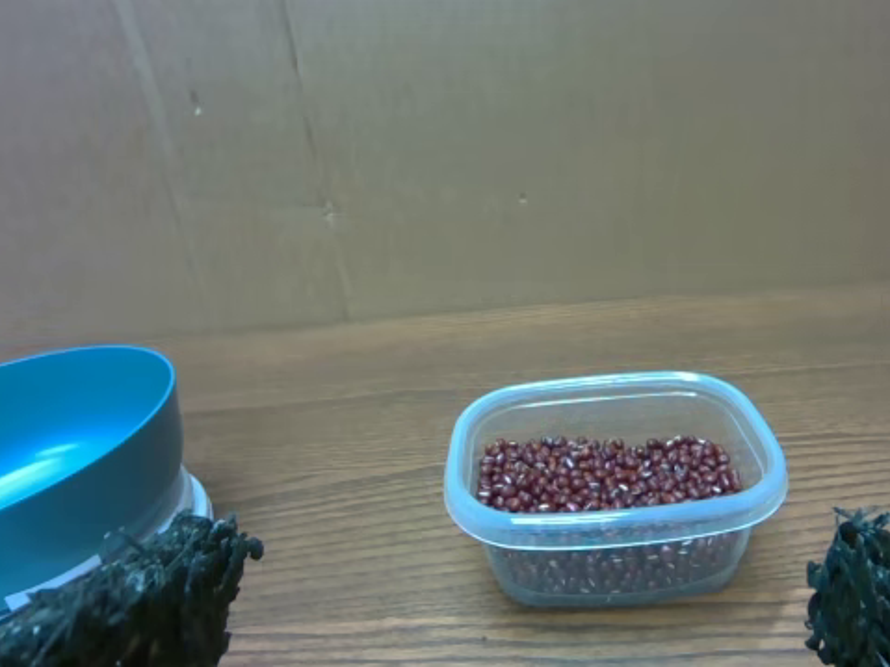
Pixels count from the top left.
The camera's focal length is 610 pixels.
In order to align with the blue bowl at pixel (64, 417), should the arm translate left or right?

That's left.

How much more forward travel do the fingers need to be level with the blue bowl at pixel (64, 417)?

Something like 239 millimetres.

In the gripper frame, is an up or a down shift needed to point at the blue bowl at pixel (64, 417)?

It's down.

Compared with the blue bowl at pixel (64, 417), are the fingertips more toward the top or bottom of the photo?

The fingertips are closer to the bottom edge than the blue bowl at pixel (64, 417).

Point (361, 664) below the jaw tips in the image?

Yes.

